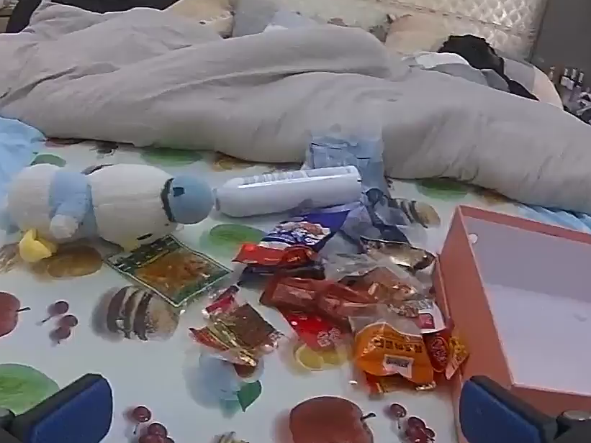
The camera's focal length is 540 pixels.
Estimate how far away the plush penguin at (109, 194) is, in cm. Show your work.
True span ≈ 9.9 cm
Edges: (106, 166), (116, 243)
Span in the image = √((116 - 106)² + (243 - 166)²) = 78 px
Distance from the camera = focal length × true span / span in the image = 540 × 9.9 / 78 = 68.5 cm
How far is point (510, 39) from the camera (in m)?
2.013
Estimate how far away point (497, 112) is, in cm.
107.9
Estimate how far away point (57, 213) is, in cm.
61.3
